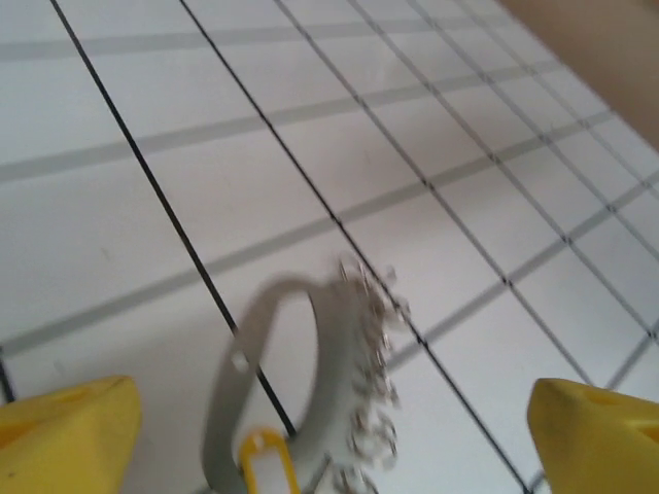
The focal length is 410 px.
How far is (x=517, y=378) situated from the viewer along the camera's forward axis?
26.7cm

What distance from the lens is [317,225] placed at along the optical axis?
278 millimetres

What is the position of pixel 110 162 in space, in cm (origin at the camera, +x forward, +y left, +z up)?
(25.0, 13.4, 5.4)

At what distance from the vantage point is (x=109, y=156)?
0.252m

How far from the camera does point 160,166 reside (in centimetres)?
26.0

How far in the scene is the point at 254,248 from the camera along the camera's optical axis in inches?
9.93

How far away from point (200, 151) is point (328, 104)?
0.128 meters

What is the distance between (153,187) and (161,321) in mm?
88

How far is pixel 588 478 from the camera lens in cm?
7.5

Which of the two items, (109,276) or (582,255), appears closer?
(109,276)

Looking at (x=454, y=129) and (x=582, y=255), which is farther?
(x=454, y=129)

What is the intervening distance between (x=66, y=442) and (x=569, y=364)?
1.023ft

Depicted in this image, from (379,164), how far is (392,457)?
21.5 centimetres

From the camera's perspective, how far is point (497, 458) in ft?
0.765

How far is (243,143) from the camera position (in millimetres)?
294

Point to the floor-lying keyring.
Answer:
(332,355)

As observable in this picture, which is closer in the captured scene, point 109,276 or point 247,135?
point 109,276

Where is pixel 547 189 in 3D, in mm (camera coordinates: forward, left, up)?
(394, -214, 58)
